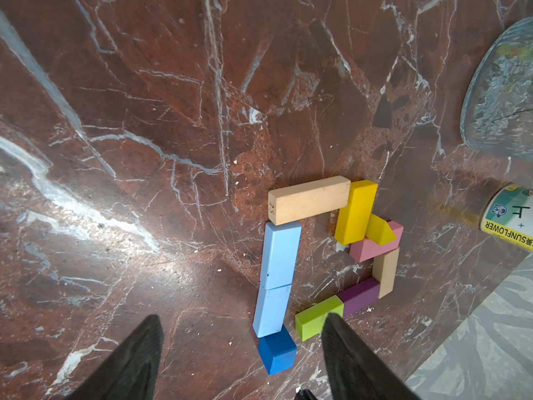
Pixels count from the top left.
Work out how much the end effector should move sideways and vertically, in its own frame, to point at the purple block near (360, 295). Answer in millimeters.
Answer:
right 150 millimeters, down 143 millimeters
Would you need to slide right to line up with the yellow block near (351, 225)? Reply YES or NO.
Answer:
YES
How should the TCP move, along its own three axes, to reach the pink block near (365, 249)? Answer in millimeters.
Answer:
right 135 millimeters, down 70 millimeters, forward 135 millimeters
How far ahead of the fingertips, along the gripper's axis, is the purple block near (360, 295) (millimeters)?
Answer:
141 millimeters
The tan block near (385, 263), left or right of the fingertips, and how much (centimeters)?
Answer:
right 17.6 centimeters
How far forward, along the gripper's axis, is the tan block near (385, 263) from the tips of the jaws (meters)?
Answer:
0.152 meters
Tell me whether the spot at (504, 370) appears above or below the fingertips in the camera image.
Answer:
below
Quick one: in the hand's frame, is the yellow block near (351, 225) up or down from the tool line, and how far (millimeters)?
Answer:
down 36 millimeters
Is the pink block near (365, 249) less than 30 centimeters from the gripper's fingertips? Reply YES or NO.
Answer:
YES
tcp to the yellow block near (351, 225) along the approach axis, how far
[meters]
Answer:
0.128 meters
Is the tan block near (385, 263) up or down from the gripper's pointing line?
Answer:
down
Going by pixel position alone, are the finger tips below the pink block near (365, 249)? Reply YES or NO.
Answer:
YES
